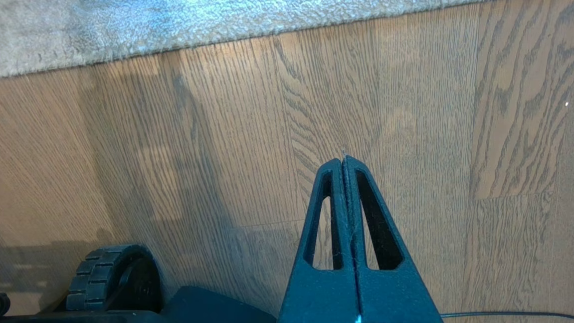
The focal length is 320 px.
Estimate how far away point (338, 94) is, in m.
0.42
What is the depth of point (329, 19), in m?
0.38
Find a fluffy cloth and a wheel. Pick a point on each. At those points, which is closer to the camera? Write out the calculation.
Fluffy cloth: pixel (57, 33), depth ≈ 39.1 cm
Wheel: pixel (116, 278), depth ≈ 44.4 cm
Compare the depths: 39.1 < 44.4
Closer: fluffy cloth
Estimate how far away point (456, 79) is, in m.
0.41
